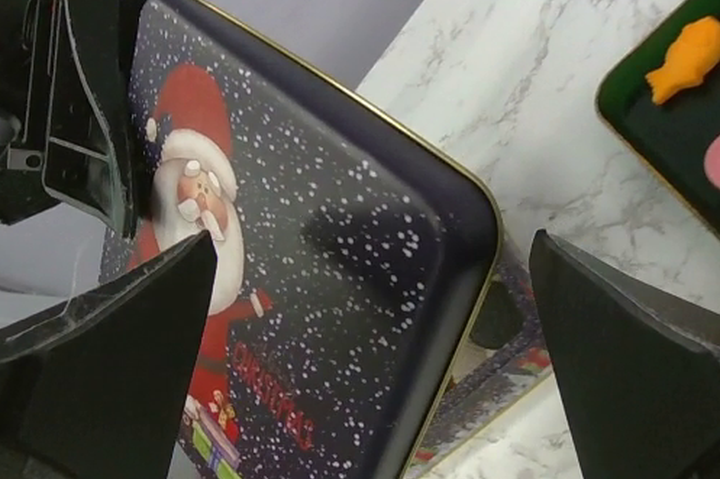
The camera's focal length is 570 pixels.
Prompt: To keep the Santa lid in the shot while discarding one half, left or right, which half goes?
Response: right

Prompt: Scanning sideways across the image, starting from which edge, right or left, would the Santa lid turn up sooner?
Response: left

